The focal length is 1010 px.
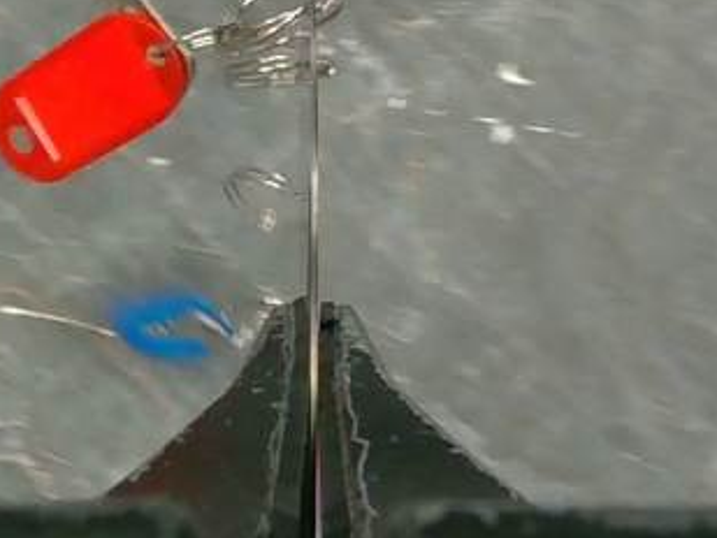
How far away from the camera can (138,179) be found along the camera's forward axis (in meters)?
0.31

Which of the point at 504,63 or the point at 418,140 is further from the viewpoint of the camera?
the point at 504,63

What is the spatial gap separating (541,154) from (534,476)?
4.58 inches

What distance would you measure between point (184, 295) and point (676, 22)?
24.3cm

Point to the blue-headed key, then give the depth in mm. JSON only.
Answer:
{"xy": [165, 325], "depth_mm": 300}

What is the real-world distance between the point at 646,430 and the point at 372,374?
0.875 ft

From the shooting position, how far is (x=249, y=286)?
313 millimetres

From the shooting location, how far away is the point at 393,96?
13.83 inches

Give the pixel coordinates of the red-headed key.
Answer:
(89, 91)

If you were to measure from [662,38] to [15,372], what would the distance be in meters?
0.28

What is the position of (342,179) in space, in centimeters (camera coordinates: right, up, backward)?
(-0.6, 3.0, -33.5)

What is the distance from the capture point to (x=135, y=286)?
11.77 inches

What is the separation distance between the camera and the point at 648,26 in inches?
16.10

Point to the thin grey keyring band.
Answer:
(312,195)

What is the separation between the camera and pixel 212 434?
0.318ft

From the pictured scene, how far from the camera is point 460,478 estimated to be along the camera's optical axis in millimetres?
85

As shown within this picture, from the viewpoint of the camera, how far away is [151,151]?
31.0 cm

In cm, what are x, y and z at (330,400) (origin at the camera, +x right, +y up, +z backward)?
(-0.3, -1.4, -10.7)

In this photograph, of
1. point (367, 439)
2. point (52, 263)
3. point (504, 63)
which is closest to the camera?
point (367, 439)

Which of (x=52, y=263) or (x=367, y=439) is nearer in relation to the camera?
(x=367, y=439)
